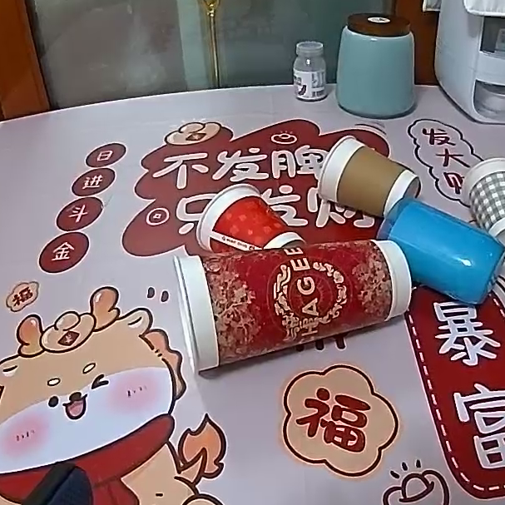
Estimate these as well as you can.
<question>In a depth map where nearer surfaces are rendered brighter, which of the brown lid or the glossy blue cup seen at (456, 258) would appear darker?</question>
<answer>the brown lid</answer>
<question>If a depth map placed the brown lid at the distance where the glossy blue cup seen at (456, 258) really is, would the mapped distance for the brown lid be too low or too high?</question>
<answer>too low</answer>
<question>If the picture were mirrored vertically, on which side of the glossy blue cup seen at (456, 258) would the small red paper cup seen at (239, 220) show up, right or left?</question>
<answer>left</answer>
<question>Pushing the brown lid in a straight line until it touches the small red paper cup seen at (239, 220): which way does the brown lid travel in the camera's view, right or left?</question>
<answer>left</answer>
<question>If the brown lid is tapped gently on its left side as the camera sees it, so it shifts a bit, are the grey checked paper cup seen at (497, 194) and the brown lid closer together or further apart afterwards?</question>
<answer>closer together</answer>
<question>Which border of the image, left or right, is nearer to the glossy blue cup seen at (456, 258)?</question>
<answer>right</answer>
